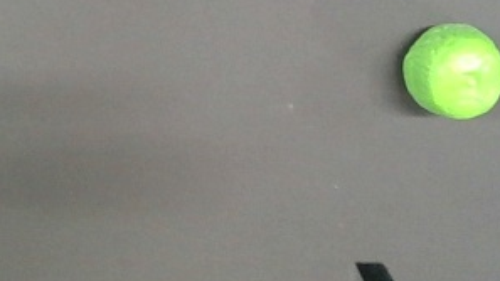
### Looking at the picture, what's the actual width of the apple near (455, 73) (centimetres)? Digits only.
7.6

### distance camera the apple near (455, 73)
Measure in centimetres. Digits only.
48.6

